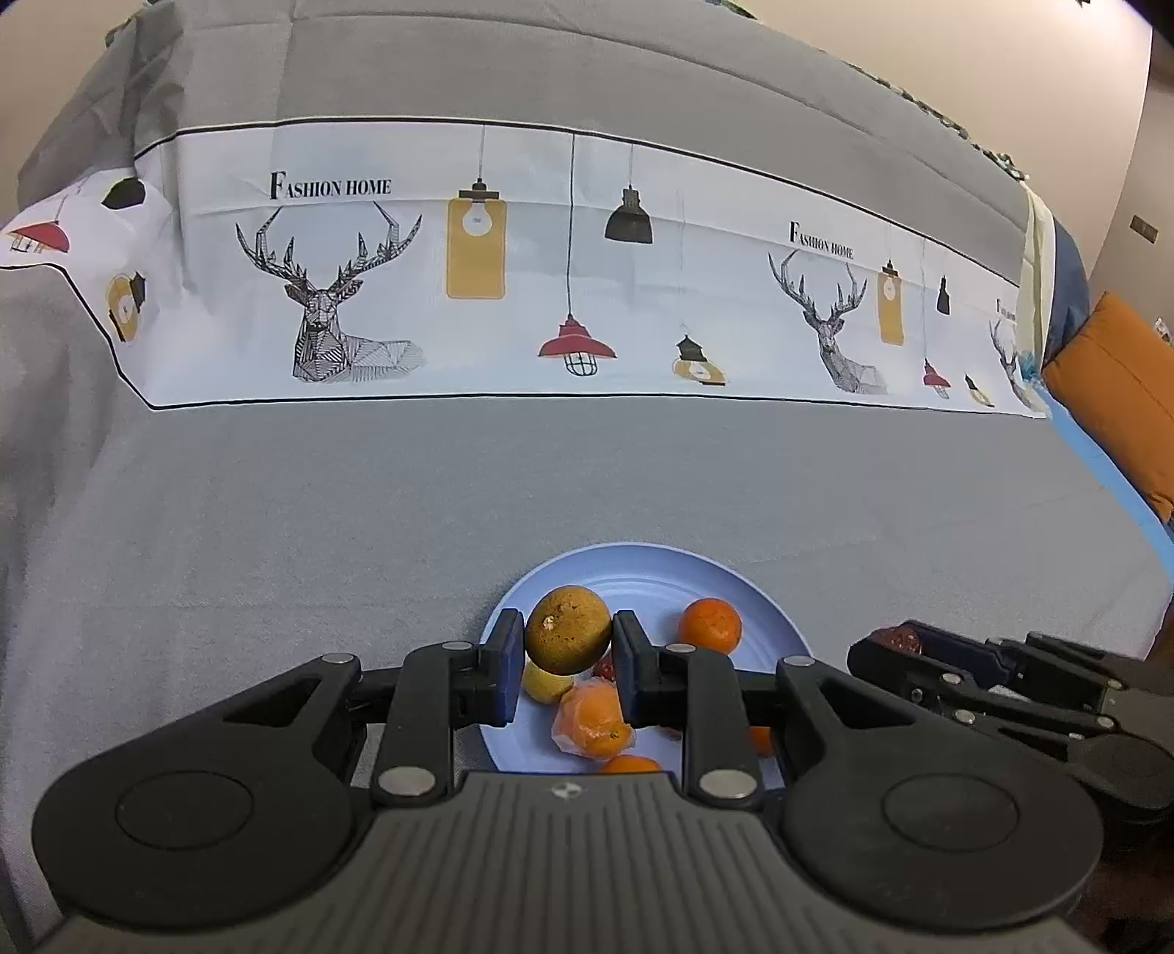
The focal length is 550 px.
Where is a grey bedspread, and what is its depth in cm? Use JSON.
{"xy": [185, 555], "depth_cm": 28.5}
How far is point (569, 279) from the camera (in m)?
0.549
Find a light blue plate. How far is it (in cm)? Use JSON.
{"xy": [654, 581], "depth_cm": 33.9}
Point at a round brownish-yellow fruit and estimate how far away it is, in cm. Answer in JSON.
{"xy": [569, 627], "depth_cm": 14.0}
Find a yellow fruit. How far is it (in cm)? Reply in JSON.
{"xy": [544, 687], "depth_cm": 26.2}
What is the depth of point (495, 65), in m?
0.443
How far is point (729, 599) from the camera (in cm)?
33.4
